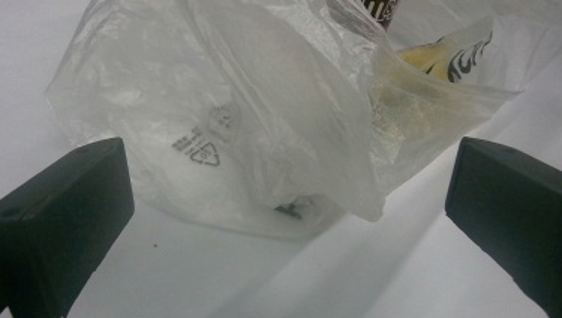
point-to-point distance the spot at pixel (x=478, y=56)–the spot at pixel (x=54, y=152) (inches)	12.1
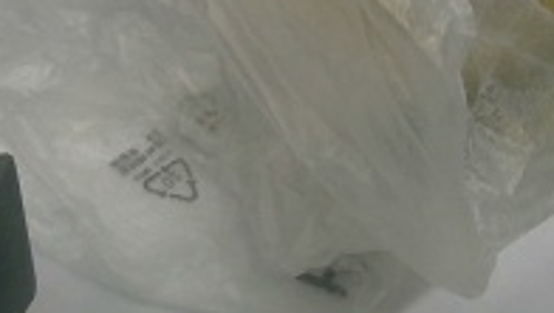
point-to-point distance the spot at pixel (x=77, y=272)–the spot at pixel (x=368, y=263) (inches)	3.2
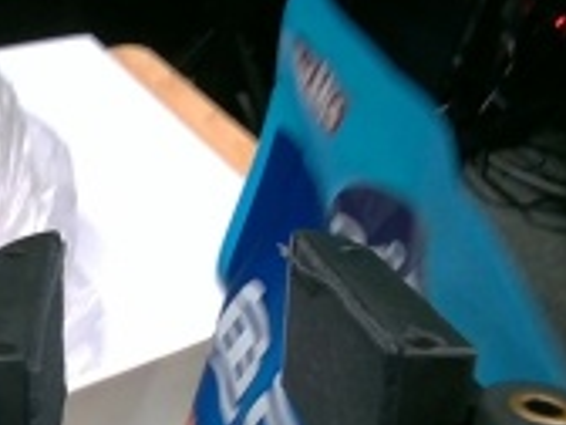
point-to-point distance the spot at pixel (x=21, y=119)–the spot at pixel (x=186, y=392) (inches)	6.5
